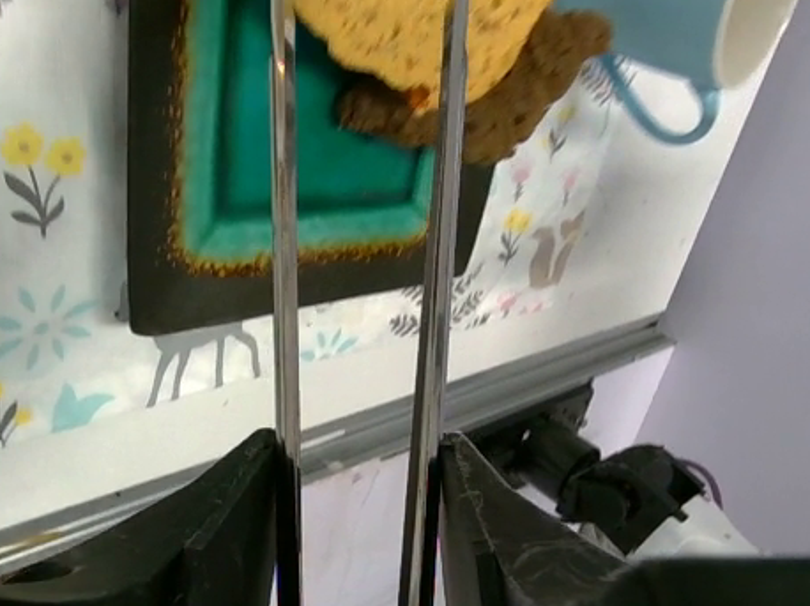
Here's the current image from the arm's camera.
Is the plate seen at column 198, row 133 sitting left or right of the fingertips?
Left
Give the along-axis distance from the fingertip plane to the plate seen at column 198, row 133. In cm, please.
Approx. 15.7 centimeters
